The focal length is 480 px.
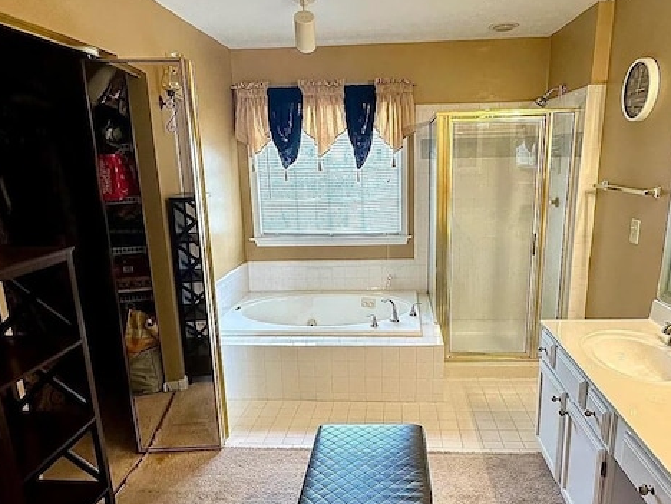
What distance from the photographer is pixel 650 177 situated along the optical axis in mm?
2289

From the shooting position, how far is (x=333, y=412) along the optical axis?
3.00 meters

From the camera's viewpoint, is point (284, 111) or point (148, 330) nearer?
point (148, 330)

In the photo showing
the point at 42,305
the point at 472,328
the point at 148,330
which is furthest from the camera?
the point at 472,328

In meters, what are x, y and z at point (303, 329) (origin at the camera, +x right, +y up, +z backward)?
(-0.21, -0.53, -3.26)

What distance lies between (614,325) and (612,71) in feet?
5.02

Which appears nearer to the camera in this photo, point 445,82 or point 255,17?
point 255,17

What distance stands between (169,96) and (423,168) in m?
2.10

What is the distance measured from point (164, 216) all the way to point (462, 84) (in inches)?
96.4

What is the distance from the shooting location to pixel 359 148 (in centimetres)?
390

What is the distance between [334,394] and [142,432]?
1151 mm

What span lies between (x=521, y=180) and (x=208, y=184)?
2.23 meters

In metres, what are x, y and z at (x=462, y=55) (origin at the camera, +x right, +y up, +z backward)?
(0.97, 1.49, -3.71)

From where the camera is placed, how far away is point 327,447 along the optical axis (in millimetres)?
1879

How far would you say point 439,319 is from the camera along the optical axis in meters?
3.41

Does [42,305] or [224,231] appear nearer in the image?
[42,305]

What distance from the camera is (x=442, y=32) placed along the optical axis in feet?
11.4

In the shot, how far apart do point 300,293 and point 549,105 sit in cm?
246

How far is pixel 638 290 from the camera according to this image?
2356mm

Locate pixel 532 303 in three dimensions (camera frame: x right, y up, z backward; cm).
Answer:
(144, -38, -342)

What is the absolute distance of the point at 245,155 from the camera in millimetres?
4085

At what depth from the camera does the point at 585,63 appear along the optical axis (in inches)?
115

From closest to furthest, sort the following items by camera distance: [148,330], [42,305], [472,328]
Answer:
[42,305]
[148,330]
[472,328]
